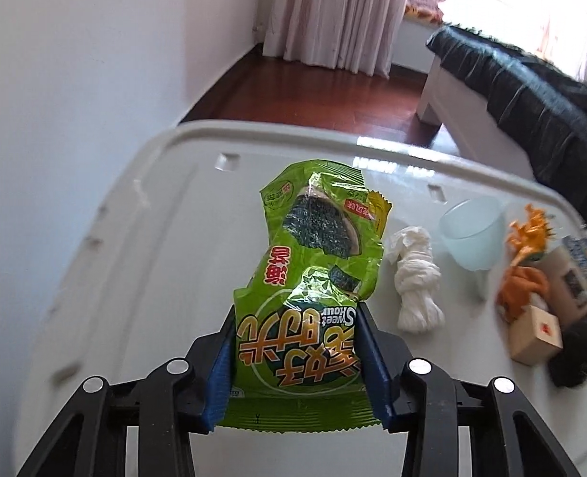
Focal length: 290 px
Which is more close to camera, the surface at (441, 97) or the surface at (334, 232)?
surface at (334, 232)
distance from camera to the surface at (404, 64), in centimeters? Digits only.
163.0
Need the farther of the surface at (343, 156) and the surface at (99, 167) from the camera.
surface at (99, 167)
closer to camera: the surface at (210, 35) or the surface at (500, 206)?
surface at (500, 206)
